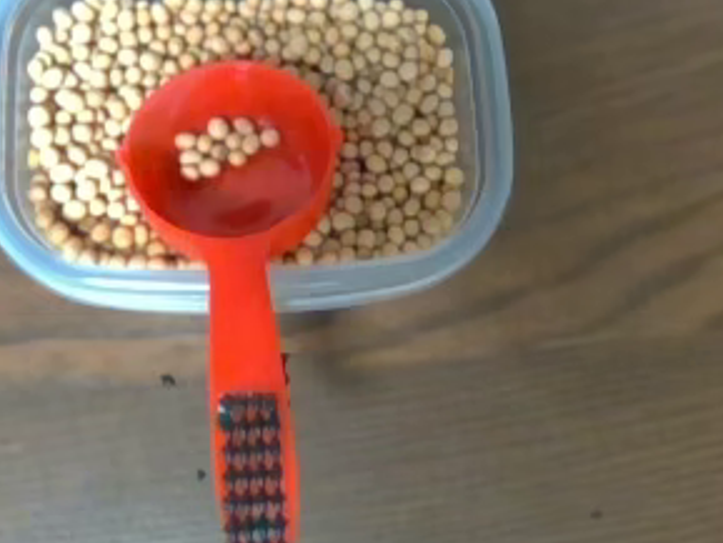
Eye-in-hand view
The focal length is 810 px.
distance camera the point at <311, 43>
Roughly is fine. Tell me briefly.
Answer: Estimated at 0.27 m.
Depth to the point at <111, 191>, please. Roughly is fine. Tell me briefly.
Answer: I'd say 0.26 m.
The point at <26, 141> closer than the point at <469, 426>?
Answer: Yes.
How far back from the lens is the point at <444, 409>? Roughly is fine. Tell me briefly.
Answer: It's about 0.30 m away.
Distance between the point at <639, 399> and the point at <26, 141> please
Roughly is fine. Tell me briefly.
Answer: Roughly 0.24 m.
